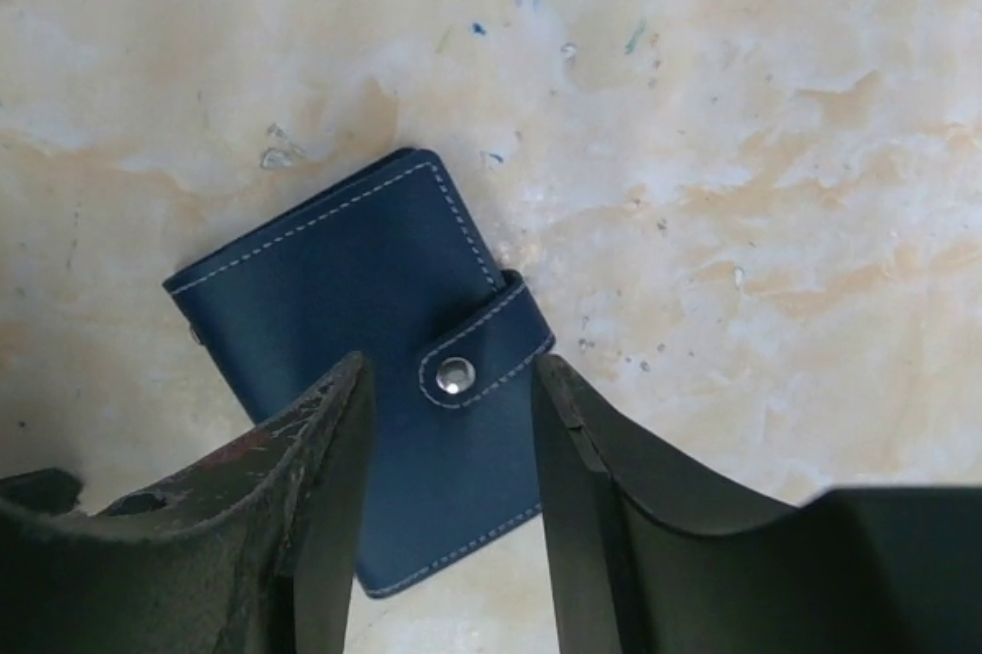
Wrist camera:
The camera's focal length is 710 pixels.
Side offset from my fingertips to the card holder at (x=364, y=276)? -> left 24 mm
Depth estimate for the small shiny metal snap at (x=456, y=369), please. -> 180 mm
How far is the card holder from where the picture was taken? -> 179 mm
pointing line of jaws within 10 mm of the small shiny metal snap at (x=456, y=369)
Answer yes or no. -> no
